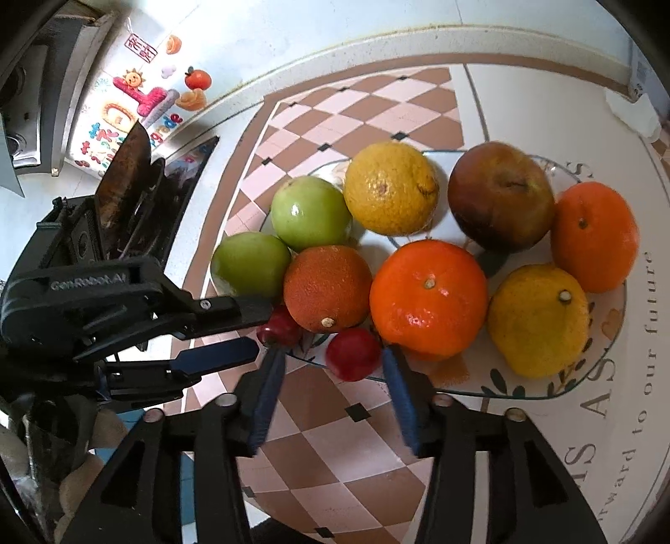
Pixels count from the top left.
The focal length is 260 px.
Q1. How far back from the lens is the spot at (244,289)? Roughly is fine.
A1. about 16 cm

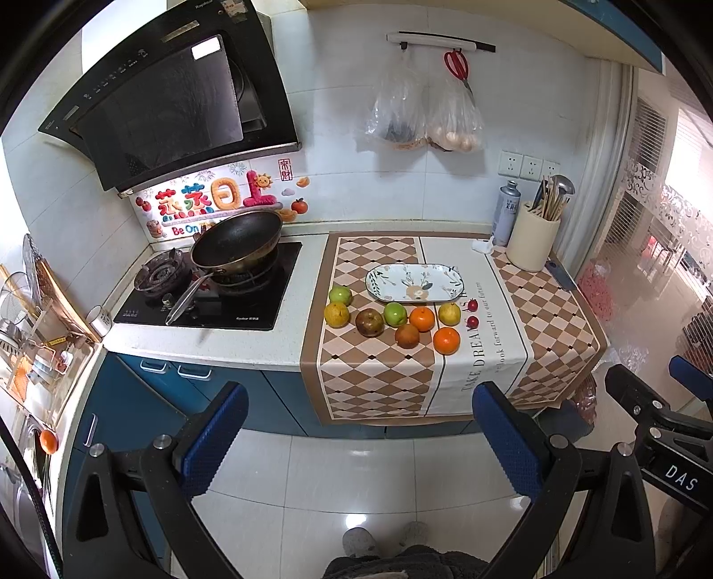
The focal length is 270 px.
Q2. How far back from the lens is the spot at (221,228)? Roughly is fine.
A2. about 83 cm

